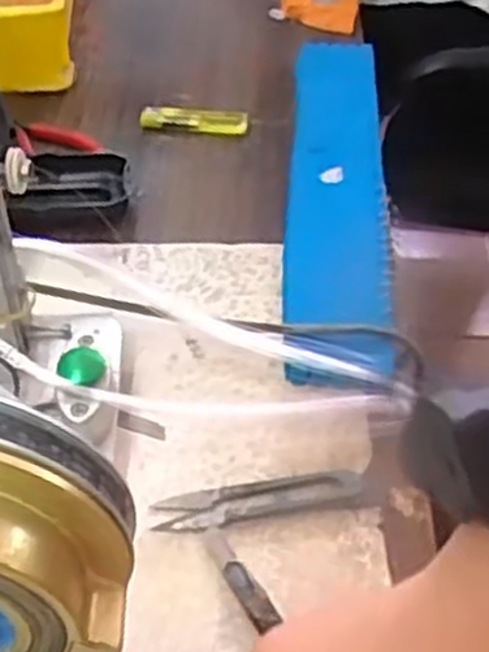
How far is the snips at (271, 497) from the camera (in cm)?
45.5
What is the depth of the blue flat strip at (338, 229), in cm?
60.4
